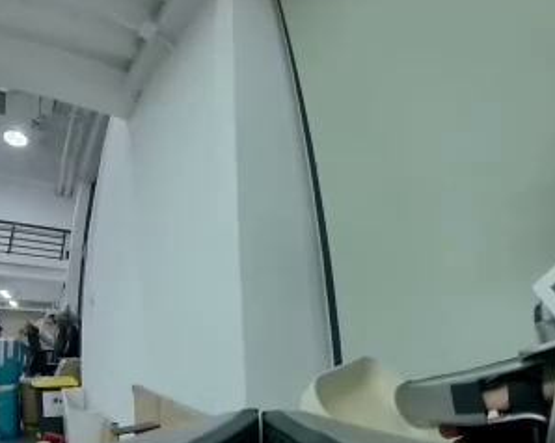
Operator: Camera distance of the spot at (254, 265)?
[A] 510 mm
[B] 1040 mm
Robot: [A]
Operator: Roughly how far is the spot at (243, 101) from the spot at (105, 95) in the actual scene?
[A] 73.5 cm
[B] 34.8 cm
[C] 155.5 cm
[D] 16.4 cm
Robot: [C]
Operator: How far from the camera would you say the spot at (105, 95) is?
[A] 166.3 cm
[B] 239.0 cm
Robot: [A]
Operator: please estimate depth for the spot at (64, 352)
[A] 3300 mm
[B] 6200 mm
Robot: [A]
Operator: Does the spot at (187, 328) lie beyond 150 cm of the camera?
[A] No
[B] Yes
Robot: [A]
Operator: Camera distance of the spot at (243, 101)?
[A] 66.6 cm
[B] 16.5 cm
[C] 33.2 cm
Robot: [A]
